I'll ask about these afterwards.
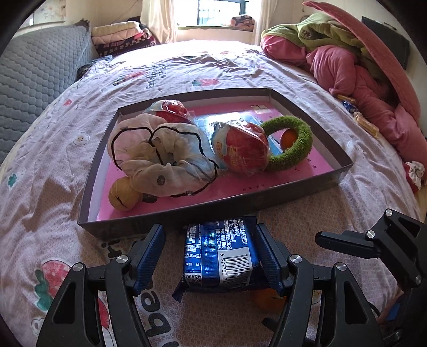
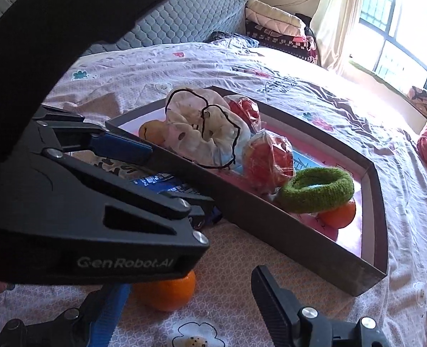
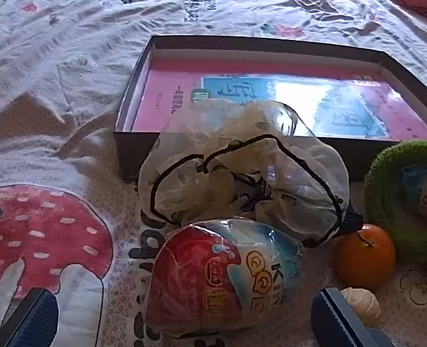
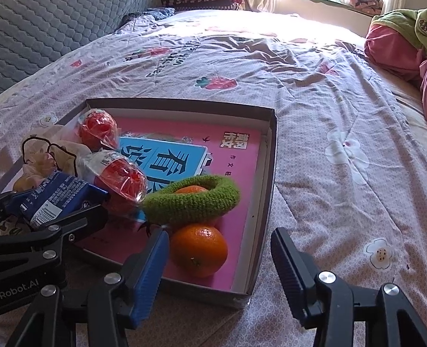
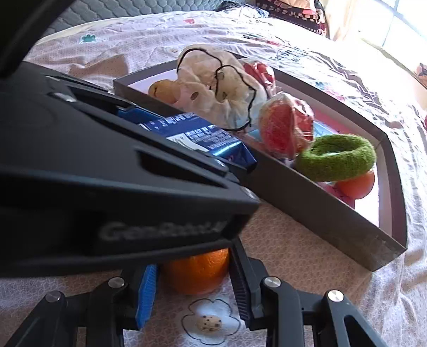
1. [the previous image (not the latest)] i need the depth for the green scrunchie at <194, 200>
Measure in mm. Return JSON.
{"value_mm": 148}
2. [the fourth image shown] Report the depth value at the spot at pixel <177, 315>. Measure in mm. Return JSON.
{"value_mm": 134}
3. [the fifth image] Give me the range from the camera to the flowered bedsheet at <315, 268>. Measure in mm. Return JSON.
{"value_mm": 125}
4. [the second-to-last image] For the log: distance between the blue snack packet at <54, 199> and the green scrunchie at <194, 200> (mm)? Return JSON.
{"value_mm": 103}
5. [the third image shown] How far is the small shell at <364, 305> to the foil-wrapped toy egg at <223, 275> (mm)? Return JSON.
{"value_mm": 72}
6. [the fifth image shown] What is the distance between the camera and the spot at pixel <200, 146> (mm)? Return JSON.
{"value_mm": 115}
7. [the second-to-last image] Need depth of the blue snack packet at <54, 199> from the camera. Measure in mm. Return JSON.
{"value_mm": 136}
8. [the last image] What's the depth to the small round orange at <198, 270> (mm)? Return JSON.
{"value_mm": 95}
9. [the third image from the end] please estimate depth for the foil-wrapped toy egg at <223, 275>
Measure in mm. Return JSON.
{"value_mm": 140}
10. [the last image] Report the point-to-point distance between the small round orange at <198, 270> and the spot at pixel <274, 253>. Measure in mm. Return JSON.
{"value_mm": 57}
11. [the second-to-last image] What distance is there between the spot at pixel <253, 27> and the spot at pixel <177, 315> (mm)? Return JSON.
{"value_mm": 885}
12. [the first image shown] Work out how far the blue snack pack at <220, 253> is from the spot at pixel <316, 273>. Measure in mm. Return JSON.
{"value_mm": 62}
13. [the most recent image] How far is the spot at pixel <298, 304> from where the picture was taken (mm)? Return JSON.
{"value_mm": 62}
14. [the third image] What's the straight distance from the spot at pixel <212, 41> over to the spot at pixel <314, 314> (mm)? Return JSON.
{"value_mm": 366}
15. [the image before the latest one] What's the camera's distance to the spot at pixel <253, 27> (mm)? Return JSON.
{"value_mm": 720}
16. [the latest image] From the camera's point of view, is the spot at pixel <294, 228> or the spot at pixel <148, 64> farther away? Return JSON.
{"value": "spot at pixel <148, 64>"}
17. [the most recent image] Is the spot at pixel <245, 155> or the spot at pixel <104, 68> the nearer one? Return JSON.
{"value": "spot at pixel <245, 155>"}
